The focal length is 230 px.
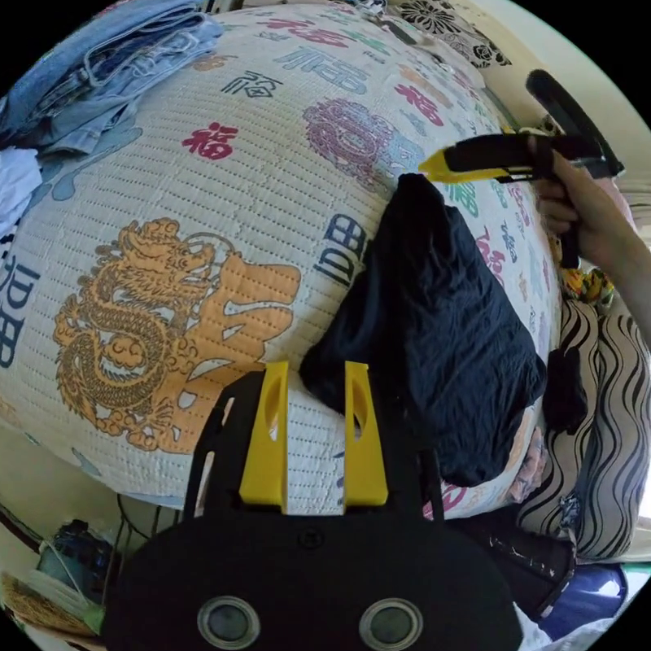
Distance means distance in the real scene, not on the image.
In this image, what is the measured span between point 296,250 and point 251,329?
0.256 feet

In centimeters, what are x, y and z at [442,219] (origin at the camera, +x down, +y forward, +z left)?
(-11.4, 21.0, -12.1)

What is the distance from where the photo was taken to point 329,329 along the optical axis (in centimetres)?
19.4

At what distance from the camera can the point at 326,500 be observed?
180 millimetres

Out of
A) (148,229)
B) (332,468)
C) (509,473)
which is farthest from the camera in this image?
(509,473)

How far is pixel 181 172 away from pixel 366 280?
193 millimetres

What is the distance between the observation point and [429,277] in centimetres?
20.6

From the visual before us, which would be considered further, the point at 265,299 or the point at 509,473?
the point at 509,473

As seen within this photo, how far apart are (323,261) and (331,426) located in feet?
0.485

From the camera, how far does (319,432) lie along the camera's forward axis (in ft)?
0.609

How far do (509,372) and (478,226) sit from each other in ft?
0.861

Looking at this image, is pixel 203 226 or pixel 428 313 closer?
pixel 203 226

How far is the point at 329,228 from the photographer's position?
0.206 meters

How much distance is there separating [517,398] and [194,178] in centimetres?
60.3

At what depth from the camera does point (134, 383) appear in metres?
0.125

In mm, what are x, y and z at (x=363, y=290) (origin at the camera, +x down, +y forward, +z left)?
(-31, 205, -34)

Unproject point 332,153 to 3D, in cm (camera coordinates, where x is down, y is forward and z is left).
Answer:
(-18.8, 21.3, -0.9)

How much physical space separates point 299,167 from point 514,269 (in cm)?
47.1

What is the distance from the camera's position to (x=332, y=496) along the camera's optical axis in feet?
0.600

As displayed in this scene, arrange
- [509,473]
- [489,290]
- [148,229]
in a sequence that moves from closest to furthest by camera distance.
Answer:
[148,229], [489,290], [509,473]

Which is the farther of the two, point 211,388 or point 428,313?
point 428,313

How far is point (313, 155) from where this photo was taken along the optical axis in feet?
0.669

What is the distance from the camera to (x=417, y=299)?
20.6cm
